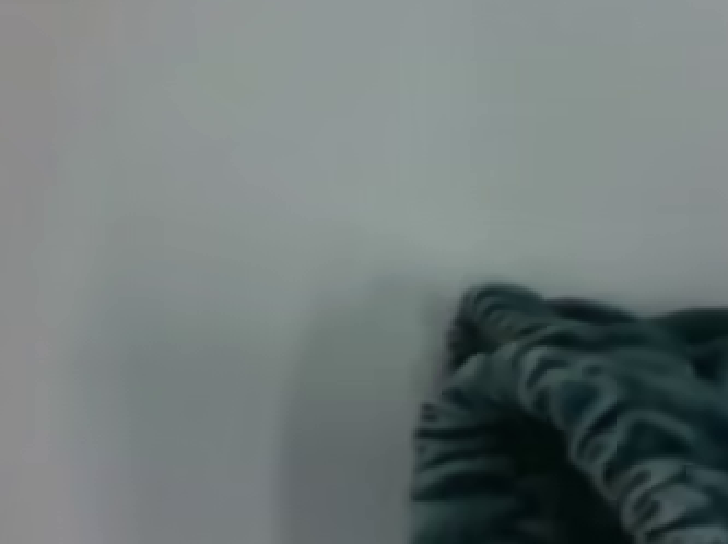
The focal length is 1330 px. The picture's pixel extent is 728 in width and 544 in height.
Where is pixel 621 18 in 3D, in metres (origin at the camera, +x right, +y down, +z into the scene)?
(0.062, -0.061, 0.324)

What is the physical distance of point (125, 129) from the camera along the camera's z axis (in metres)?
0.26

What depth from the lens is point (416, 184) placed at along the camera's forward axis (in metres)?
0.28

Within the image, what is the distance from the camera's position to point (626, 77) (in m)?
0.32

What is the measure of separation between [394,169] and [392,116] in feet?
0.04

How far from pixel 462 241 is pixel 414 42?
4.9cm

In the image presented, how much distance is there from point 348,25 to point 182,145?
52 mm

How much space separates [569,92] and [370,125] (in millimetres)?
53

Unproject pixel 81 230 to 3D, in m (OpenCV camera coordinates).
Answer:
(-0.053, -0.008, 0.248)

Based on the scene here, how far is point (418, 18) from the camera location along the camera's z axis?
0.30 m

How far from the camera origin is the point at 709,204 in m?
0.31

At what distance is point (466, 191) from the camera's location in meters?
0.28

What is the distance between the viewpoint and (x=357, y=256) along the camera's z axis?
0.876ft

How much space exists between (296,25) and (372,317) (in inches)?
2.69

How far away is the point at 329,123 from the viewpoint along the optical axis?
278mm

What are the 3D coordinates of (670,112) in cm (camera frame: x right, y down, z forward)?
(7.1, -3.7, 31.5)

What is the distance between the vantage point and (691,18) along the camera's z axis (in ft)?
1.09
